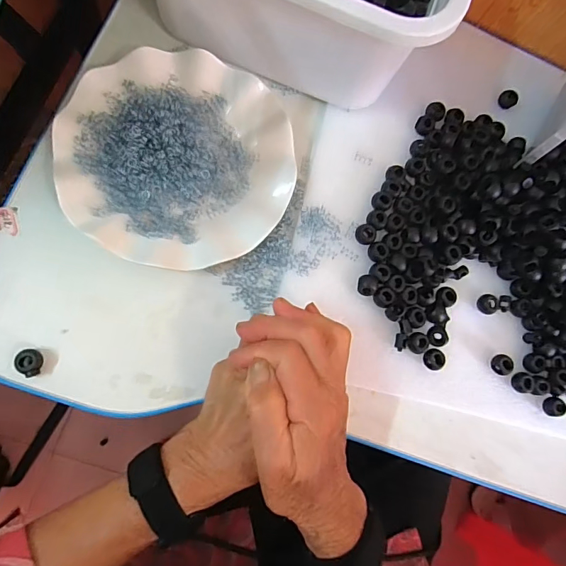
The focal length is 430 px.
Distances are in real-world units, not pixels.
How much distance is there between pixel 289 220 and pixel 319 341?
0.135 meters

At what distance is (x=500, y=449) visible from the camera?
37.0 cm

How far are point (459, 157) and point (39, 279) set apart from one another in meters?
0.369

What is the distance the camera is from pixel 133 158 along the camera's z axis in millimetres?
332

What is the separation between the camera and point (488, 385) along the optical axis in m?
0.373

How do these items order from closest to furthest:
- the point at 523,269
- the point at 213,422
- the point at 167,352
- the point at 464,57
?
the point at 213,422, the point at 167,352, the point at 523,269, the point at 464,57

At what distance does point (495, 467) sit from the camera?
0.367 m

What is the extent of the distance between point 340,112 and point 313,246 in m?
0.137

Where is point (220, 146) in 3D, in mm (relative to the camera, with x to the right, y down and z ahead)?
(-52, -115, 358)

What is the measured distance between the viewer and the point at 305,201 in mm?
372

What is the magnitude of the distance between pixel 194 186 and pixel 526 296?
30.8 centimetres

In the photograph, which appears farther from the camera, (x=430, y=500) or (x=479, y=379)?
(x=430, y=500)

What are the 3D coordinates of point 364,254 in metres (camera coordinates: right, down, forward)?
(0.070, -0.025, 0.365)

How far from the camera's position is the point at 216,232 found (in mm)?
346

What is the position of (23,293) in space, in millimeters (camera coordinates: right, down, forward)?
(-197, 8, 322)

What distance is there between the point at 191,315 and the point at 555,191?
324 millimetres

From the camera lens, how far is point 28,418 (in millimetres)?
888

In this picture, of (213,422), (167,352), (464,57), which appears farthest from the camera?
(464,57)

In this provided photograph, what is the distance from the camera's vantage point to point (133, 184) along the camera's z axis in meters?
0.334

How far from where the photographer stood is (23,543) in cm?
26.3

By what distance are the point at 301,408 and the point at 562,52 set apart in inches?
18.88

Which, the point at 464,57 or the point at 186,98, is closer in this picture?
the point at 186,98
